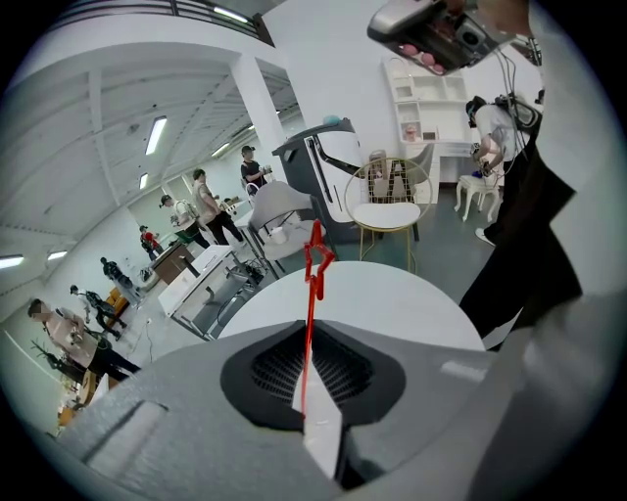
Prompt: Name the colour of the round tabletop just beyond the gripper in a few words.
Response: White

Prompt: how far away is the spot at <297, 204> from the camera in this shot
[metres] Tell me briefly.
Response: About 1.114m.

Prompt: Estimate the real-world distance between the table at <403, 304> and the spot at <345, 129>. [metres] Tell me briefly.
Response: Roughly 1.234m.

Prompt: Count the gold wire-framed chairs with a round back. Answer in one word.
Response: One

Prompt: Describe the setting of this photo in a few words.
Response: A large indoor workspace

